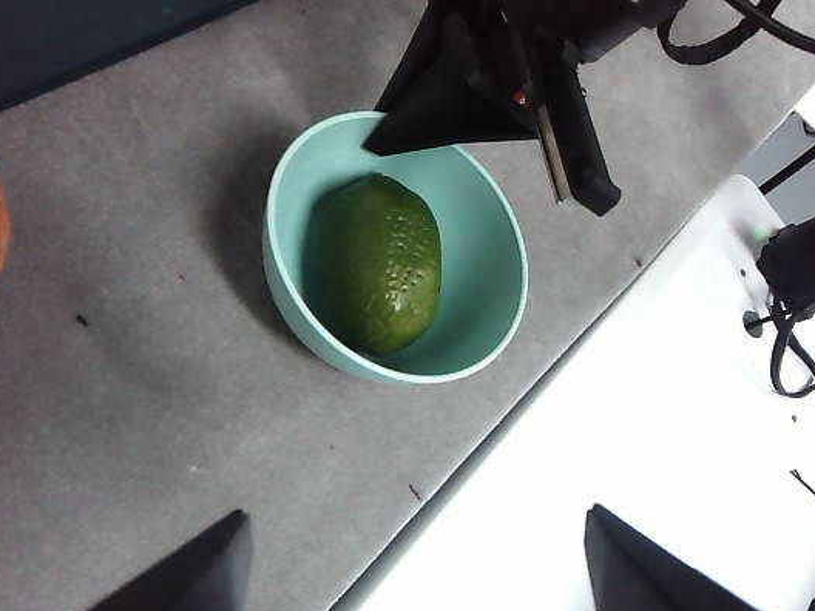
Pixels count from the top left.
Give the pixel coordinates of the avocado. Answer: (380, 264)
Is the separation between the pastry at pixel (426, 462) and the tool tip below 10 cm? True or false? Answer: no pastry in this image
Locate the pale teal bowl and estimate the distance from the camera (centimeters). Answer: (281, 289), 26.5 cm
